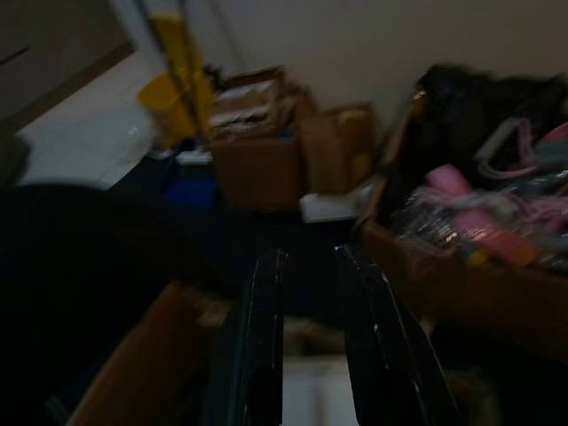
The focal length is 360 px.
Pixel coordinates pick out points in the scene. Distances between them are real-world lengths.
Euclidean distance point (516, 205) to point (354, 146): 0.418m
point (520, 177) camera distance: 0.649m
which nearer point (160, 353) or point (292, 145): Point (160, 353)
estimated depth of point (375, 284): 0.078m
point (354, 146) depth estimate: 0.944m
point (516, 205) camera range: 0.630m
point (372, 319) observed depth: 0.073m
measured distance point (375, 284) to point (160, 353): 0.378m
